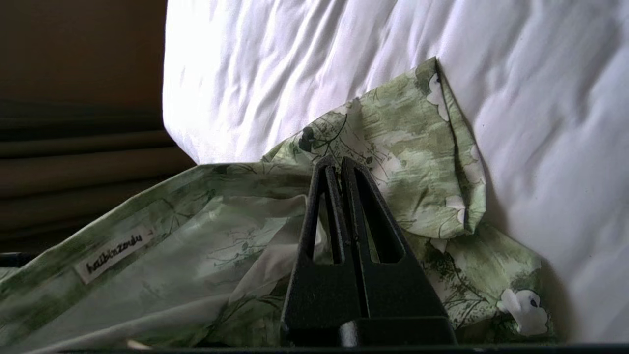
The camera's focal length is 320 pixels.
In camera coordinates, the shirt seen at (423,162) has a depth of 314 mm.
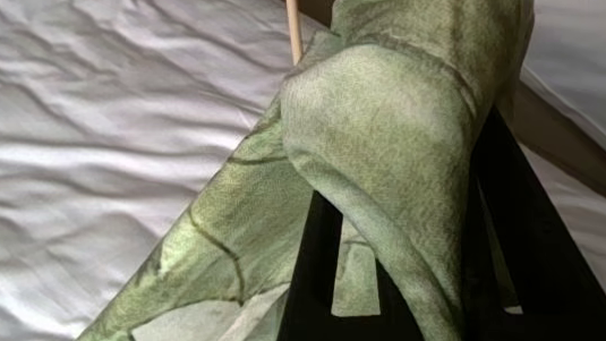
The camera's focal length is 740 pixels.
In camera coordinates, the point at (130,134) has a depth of 727 mm.
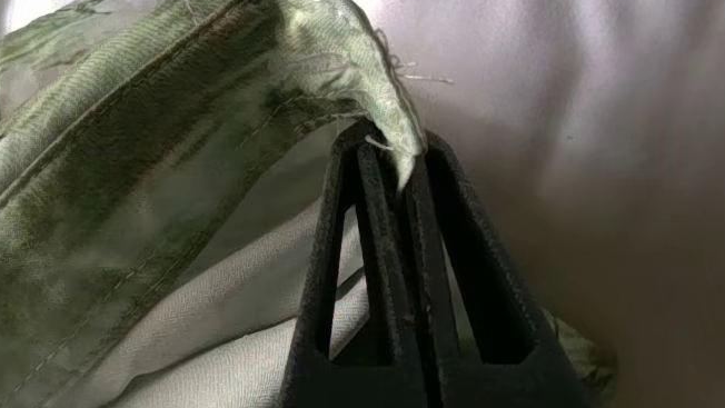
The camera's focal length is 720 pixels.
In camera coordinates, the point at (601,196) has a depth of 184 mm.
